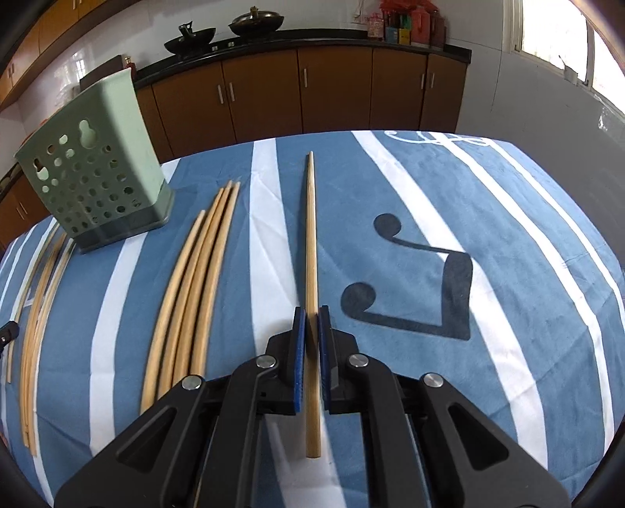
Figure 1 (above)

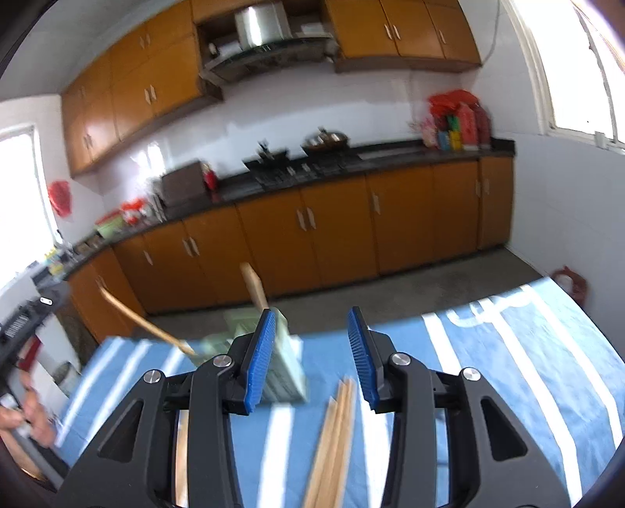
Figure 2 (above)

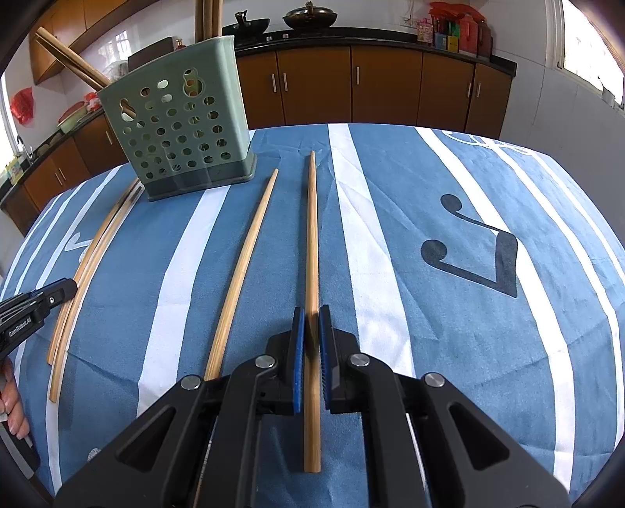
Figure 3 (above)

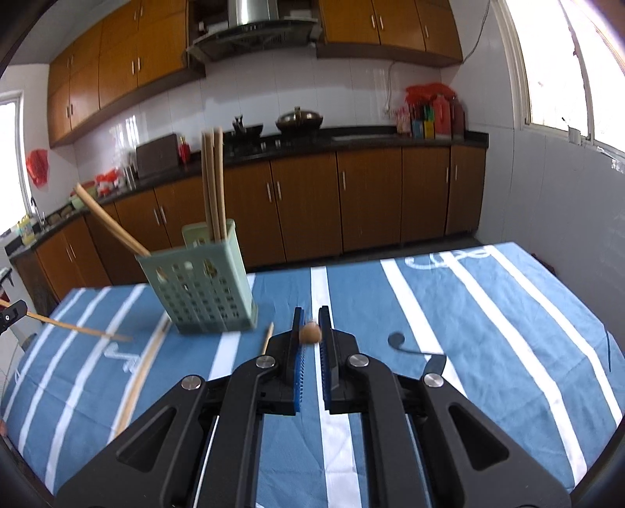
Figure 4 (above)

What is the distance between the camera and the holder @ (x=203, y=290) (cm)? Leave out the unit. 28.4
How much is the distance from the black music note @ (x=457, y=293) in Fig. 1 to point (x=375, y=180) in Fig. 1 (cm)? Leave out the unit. 13.3
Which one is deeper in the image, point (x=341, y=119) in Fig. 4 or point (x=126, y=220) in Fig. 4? point (x=341, y=119) in Fig. 4
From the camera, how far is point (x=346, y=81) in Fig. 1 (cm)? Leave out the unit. 107.1
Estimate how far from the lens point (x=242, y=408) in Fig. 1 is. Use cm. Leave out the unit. 5.6
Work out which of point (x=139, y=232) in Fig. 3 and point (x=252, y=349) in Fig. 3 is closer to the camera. point (x=252, y=349) in Fig. 3
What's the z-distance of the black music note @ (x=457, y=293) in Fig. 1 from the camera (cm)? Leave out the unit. 13.8
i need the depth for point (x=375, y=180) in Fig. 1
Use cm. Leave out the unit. 22.1
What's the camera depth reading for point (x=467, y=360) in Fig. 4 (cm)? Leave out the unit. 23.1
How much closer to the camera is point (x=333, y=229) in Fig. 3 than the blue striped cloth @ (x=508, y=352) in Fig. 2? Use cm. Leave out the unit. 10.8
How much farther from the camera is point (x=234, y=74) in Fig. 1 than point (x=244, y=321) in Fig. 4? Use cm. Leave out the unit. 59.0
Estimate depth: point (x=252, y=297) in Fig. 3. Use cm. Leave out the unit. 14.4
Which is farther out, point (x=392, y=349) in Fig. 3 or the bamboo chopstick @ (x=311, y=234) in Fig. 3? bamboo chopstick @ (x=311, y=234) in Fig. 3
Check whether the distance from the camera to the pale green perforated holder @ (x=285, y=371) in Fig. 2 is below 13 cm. no
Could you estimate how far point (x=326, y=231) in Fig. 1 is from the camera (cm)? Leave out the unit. 17.8
